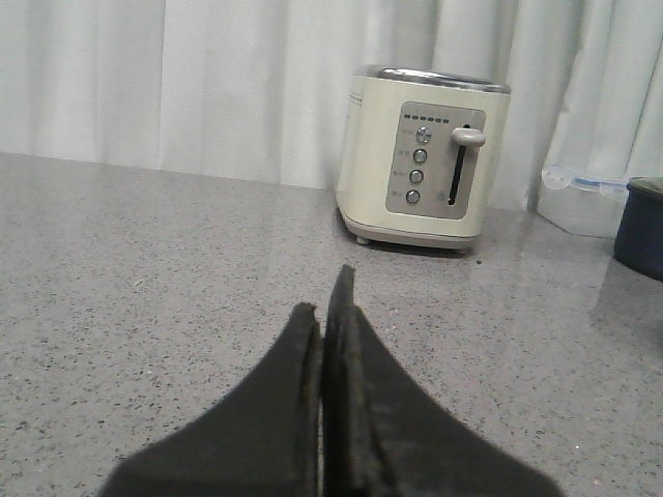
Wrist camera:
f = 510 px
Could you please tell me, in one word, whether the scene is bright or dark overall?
Bright
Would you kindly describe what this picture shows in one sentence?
A cream-coloured toaster stands on a speckled grey surface in front of a white curtain, with a clear container and a dark round object to its right and a dark gripper in the foreground.
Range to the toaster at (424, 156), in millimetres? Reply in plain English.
That's 492 mm.
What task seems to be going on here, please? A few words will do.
Unclear; perhaps approaching items on a counter
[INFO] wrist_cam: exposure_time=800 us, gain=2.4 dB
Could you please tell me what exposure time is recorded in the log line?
The recorded exposure time is 800 us.
